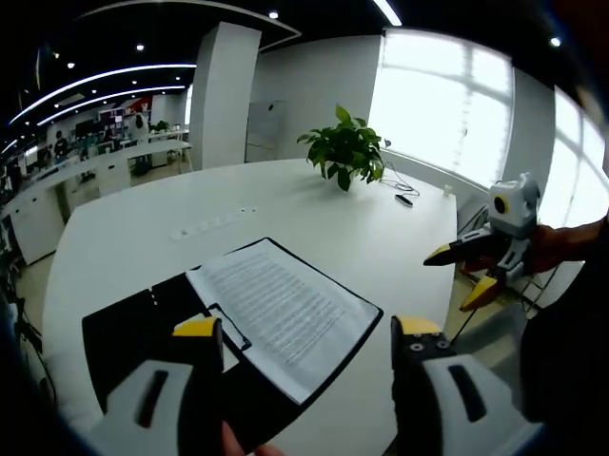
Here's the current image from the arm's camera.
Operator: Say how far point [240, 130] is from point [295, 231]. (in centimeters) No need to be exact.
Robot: Best guess: 273 centimeters.
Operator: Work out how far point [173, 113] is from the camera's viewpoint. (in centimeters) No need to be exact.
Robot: Maybe 536 centimeters.
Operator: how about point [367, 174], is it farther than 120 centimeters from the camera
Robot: no
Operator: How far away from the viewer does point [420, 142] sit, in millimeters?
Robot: Maybe 1929 millimeters.
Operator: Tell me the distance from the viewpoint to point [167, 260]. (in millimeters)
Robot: Maybe 357 millimeters.
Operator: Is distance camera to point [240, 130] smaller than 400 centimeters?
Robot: yes
